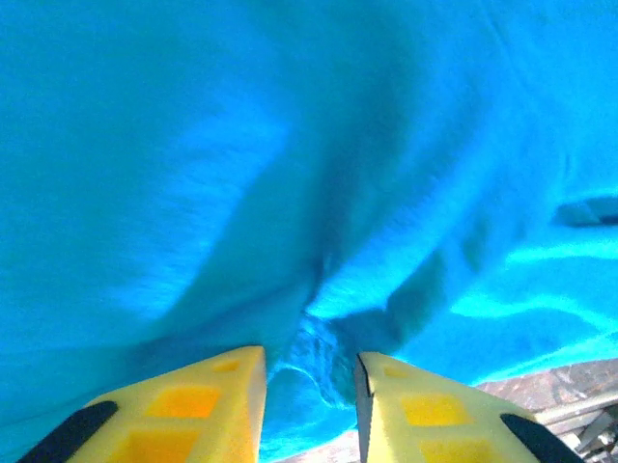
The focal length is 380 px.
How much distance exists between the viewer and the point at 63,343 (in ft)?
0.28

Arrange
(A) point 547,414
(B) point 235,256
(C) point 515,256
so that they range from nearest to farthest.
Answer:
(B) point 235,256, (C) point 515,256, (A) point 547,414

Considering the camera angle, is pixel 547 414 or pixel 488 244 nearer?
pixel 488 244

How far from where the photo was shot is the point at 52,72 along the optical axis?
60 millimetres

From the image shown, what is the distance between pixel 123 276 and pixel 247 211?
1.17 inches

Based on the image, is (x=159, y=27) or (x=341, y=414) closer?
(x=159, y=27)

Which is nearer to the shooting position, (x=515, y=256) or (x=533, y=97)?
(x=533, y=97)

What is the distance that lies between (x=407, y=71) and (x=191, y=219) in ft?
0.17

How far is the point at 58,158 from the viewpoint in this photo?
0.07 m

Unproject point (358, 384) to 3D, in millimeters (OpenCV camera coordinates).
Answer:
(12, 35, 86)

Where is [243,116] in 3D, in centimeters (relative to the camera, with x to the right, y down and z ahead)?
(-1.1, -2.2, 7.2)

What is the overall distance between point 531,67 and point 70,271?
0.360 feet

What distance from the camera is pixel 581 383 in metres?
0.27

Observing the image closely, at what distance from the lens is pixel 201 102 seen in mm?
68

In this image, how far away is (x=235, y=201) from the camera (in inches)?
3.19

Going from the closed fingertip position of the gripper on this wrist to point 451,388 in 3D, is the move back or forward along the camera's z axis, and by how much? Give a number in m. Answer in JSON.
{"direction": "back", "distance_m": 0.023}

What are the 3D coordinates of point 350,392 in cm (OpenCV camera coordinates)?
(1.3, 4.6, 11.0)

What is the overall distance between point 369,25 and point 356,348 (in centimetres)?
8.2

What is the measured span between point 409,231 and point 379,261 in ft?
0.04

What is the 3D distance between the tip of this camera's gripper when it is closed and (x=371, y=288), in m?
0.03

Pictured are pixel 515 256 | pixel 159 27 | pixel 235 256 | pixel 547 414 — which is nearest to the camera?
pixel 159 27

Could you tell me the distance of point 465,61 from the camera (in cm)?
7.9

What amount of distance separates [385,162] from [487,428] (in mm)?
54

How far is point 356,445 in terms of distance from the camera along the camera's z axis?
0.20m

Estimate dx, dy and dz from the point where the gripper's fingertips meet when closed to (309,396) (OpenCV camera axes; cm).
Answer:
(0.0, 1.7, 2.5)

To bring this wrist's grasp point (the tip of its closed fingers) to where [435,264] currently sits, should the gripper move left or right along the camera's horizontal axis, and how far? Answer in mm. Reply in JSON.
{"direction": "right", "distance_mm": 35}

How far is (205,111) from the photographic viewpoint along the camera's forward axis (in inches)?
2.73
